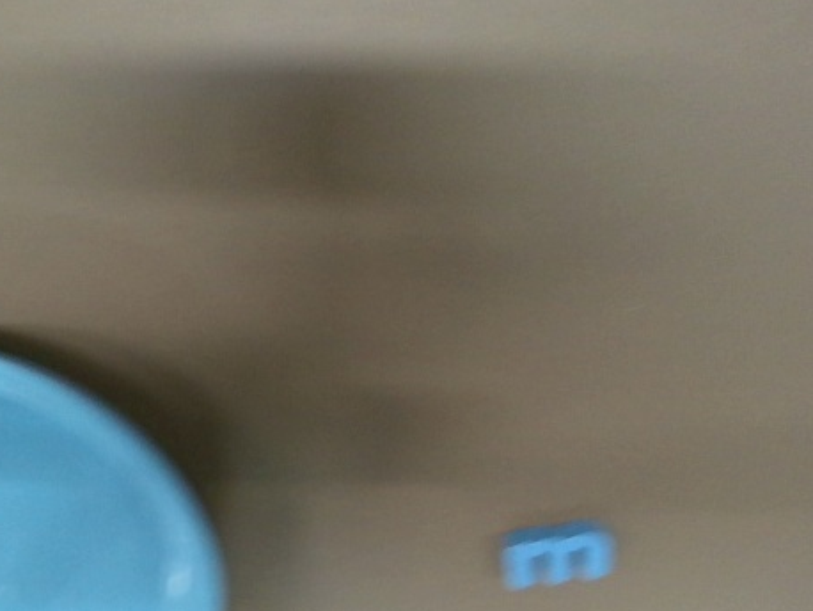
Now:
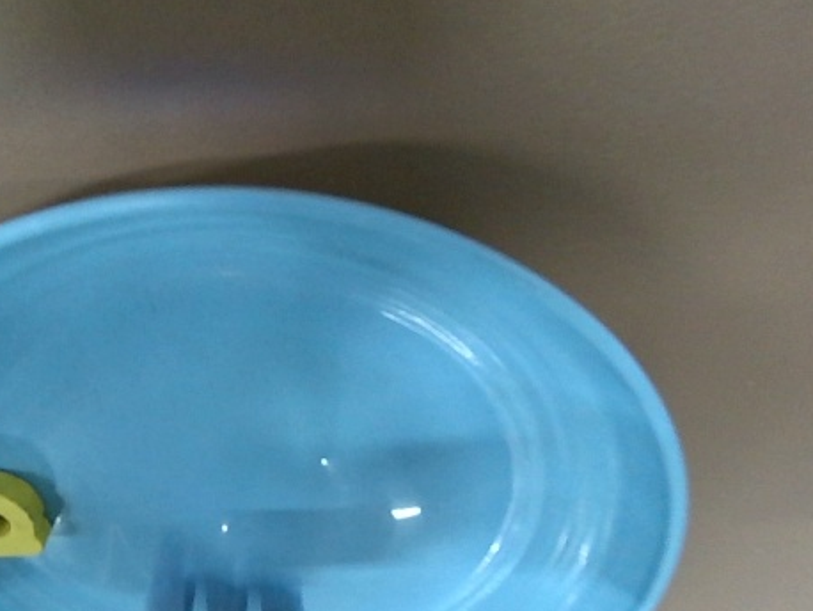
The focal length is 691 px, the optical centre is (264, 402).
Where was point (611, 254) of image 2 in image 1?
[173, 404]
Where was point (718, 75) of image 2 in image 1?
[203, 323]
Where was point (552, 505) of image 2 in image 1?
[160, 551]
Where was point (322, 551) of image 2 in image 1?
[27, 566]
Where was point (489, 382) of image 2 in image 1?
[109, 467]
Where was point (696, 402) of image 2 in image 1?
[247, 498]
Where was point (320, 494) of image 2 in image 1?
[22, 526]
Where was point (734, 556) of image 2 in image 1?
out of view
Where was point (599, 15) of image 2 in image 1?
[137, 287]
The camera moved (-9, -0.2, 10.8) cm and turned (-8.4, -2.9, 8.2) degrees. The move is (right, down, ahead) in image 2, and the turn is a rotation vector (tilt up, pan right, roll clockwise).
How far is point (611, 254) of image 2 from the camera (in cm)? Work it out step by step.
In image 1: (173, 404)
Lens distortion: small
Without the rotation = (173, 404) rotated by (8.4, 2.9, -8.2) degrees = (202, 313)
Disparity in x = 202 − 611 = -409 px
Pixels from centre = 202 − 264 = -62 px
Depth = (focal length × move right − pixels from centre × move ahead) ÷ disparity = (691 × (-9) − (-62) × 10.8) ÷ (-409) = (-6219 − (-669.6)) ÷ (-409) = -5549.4 ÷ (-409) = 13.6 cm
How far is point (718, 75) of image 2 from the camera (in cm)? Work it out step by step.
In image 1: (203, 323)
Lens distortion: small
Without the rotation = (203, 323) rotated by (8.4, 2.9, -8.2) degrees = (219, 226)
Disparity in x = 219 − 718 = -499 px
Pixels from centre = 219 − 264 = -45 px
Depth = (focal length × move right − pixels from centre × move ahead) ÷ disparity = (691 × (-9) − (-45) × 10.8) ÷ (-499) = (-6219 − (-486)) ÷ (-499) = -5733 ÷ (-499) = 11.5 cm
